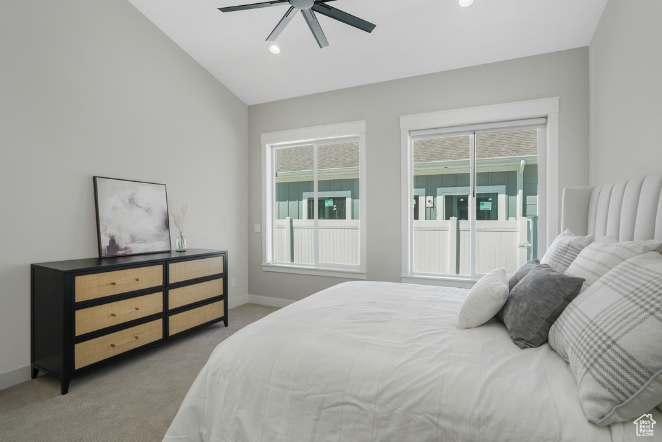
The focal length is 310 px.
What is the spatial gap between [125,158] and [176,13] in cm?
151

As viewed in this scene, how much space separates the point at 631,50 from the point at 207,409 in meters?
3.12

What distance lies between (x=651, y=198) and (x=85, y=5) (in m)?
4.17

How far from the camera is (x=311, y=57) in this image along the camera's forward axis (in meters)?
3.46

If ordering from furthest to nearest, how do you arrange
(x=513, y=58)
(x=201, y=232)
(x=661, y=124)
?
(x=201, y=232), (x=513, y=58), (x=661, y=124)

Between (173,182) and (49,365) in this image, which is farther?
(173,182)

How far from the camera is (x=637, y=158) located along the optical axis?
1.95 meters

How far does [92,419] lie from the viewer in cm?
183

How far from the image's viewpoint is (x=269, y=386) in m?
1.19

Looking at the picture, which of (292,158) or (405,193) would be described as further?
(292,158)

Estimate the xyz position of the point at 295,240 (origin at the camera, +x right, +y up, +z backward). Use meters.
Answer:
(-0.50, -0.27, -4.41)

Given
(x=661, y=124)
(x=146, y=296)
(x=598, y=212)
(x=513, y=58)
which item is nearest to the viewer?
(x=661, y=124)

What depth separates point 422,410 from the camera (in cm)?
98

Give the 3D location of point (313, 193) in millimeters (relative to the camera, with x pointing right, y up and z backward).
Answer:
(-233, 377, -4270)

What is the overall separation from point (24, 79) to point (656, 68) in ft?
13.2

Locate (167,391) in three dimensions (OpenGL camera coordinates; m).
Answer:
(-1.12, -1.16, -2.14)

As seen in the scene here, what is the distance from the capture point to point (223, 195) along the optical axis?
411cm

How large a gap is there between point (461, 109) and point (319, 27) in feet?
5.72

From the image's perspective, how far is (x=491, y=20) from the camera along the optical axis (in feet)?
9.02

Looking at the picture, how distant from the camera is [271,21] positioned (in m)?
3.04

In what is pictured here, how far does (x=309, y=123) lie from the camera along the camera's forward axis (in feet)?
13.5

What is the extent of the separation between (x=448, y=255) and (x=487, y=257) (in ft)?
1.30
